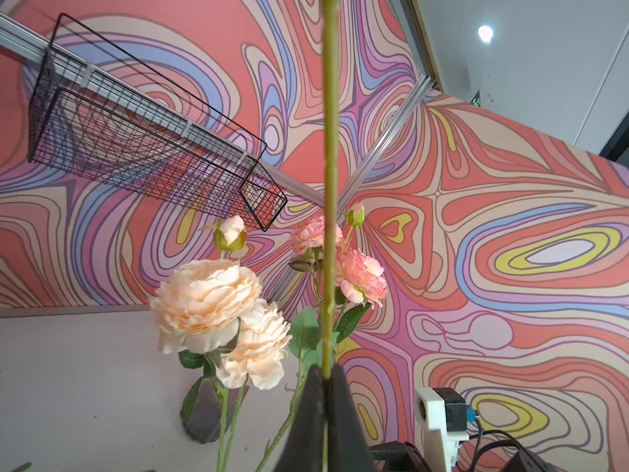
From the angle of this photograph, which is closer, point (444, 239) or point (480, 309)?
point (480, 309)

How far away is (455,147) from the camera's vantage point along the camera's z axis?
77.5 cm

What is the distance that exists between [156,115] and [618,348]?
99.7 centimetres

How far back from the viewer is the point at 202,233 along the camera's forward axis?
2.380 ft

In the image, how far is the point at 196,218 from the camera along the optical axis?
68.6 centimetres

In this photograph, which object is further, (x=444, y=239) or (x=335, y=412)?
(x=444, y=239)

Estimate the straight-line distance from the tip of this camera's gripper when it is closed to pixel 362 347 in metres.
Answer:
0.820

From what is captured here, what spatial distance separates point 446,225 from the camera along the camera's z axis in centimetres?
75.5

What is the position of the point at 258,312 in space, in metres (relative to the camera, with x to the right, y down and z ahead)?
(-0.045, 0.057, 0.216)

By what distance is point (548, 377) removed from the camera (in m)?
0.588

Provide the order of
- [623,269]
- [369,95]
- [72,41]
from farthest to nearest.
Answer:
1. [369,95]
2. [623,269]
3. [72,41]

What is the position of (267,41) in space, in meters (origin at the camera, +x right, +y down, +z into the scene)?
(-0.098, -0.382, 0.550)

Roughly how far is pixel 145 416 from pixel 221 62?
2.151 ft

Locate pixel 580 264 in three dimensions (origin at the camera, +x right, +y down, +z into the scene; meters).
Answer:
(0.603, 0.060, 0.579)

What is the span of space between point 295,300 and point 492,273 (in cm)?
66.5

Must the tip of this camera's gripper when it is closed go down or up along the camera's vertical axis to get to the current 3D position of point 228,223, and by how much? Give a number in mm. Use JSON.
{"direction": "up", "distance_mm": 60}

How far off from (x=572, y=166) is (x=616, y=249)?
19.5cm

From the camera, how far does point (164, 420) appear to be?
530mm

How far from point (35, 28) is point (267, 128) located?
1.293 feet

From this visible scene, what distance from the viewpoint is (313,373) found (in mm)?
88

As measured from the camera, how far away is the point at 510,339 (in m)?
0.635

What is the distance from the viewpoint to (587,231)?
579 millimetres

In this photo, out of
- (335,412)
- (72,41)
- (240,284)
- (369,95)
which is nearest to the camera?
(335,412)

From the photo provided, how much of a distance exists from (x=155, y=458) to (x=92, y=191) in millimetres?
470

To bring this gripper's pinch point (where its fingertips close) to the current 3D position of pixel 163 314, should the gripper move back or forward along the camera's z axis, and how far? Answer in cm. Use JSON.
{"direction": "forward", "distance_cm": 8.4}

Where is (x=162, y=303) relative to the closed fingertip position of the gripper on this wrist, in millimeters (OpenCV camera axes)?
(-104, -7, 86)

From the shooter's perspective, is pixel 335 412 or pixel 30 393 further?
pixel 30 393
